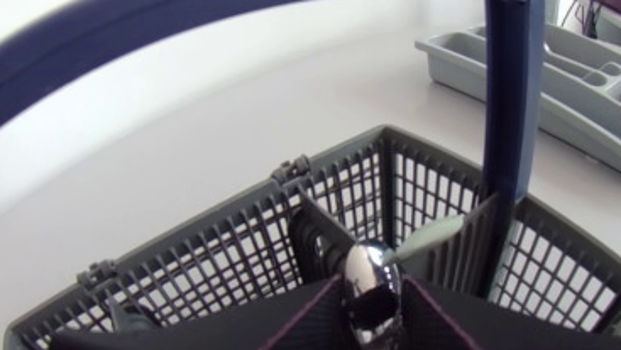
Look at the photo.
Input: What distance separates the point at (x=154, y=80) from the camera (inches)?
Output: Estimated at 21 inches.
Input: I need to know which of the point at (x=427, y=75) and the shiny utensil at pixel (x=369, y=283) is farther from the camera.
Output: The point at (x=427, y=75) lies farther out.
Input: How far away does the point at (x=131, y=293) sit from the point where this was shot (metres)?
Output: I'd say 0.15 metres.
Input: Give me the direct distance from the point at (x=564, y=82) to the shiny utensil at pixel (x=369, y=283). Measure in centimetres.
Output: 42 centimetres
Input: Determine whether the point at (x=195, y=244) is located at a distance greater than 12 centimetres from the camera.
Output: Yes
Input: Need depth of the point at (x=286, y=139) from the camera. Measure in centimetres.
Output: About 43 centimetres.
